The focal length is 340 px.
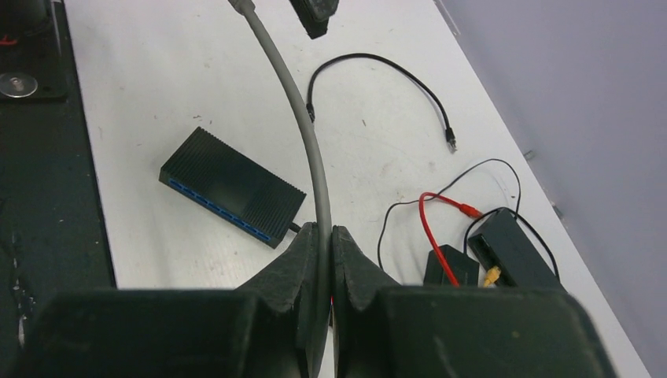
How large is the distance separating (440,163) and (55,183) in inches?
19.53

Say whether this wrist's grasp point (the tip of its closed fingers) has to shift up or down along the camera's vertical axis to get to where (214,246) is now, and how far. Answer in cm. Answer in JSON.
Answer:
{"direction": "down", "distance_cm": 4.1}

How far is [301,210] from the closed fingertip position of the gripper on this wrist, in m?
0.259

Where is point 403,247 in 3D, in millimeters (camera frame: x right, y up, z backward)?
(96, -78, -450)

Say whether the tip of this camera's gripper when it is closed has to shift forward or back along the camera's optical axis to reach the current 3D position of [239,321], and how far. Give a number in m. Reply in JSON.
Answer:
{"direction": "back", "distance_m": 0.114}

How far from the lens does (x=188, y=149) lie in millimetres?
350

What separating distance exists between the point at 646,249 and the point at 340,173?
0.532 meters

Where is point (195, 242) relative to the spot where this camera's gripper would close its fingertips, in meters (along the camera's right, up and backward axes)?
(-0.132, -0.036, -0.191)

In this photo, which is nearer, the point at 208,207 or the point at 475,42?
the point at 208,207

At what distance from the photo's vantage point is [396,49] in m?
0.637

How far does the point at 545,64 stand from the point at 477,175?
27.2 centimetres

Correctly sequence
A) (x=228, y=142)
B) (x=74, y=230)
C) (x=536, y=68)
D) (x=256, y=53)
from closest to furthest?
(x=74, y=230) → (x=228, y=142) → (x=256, y=53) → (x=536, y=68)

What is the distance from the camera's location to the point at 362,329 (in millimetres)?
47

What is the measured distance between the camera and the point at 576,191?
635mm

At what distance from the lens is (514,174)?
63.1 cm

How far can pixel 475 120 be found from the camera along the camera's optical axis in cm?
65.1

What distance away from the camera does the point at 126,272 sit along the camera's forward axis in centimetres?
30.3

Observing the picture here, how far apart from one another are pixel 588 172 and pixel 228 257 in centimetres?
63.8

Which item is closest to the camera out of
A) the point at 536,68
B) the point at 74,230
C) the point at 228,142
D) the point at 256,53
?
the point at 74,230

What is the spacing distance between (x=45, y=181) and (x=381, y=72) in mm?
488

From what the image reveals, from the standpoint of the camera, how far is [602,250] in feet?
2.006

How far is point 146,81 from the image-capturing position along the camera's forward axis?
390 mm

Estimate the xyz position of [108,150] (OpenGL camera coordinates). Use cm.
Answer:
(-22.4, 3.9, -34.1)

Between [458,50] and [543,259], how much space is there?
465 millimetres

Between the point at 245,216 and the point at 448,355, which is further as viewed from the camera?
the point at 245,216

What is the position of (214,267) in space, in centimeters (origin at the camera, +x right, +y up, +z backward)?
(-11.6, -7.8, -33.8)

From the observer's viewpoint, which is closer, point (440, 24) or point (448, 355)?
point (448, 355)
